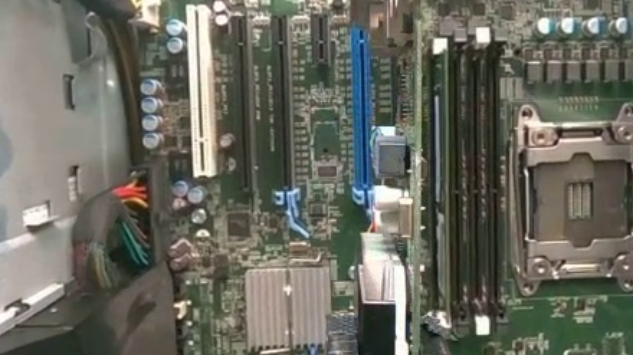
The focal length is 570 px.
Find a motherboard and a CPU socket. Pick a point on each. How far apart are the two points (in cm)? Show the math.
Motherboard: pixel (579, 58), depth ≈ 30.0 cm
CPU socket: pixel (579, 173), depth ≈ 30.3 cm
Difference across the image ≈ 6.1 cm
Depth difference = 30.3 - 30.0 = 0.3 cm
Straight-line distance = √(difference across the image² + depth difference²) = √(6.1² + 0.3²) = 6.1 cm
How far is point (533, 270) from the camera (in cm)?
30.2
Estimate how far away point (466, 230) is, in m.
0.302
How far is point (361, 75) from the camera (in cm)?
29.4
